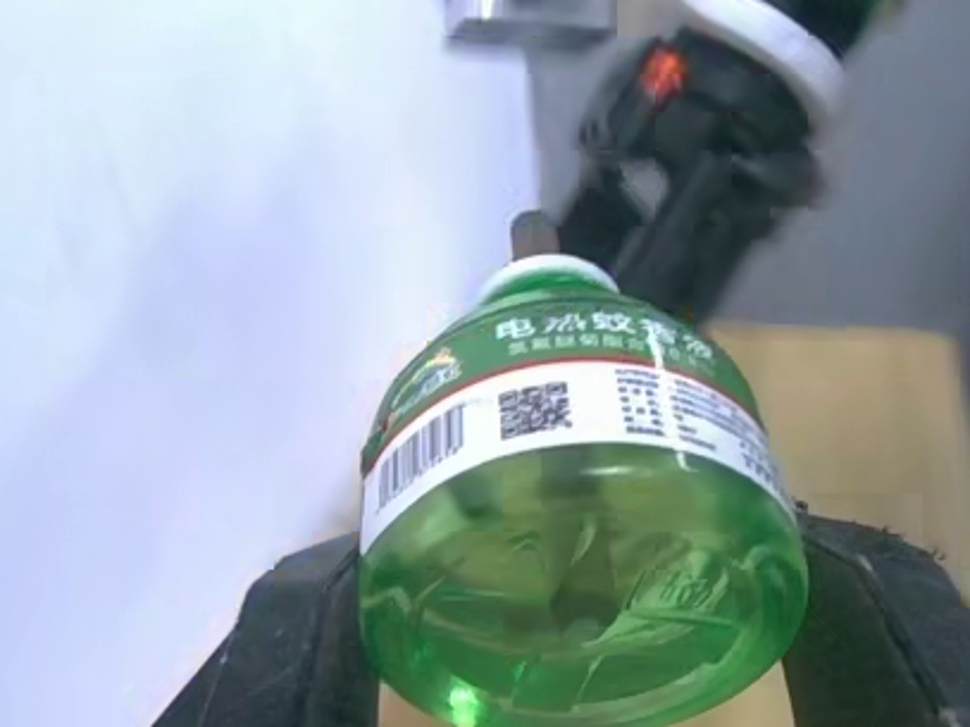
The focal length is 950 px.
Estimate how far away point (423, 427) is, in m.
0.087
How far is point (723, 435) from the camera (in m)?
0.084
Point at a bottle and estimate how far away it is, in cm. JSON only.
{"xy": [580, 516], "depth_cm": 7.6}
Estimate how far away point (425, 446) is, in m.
0.085
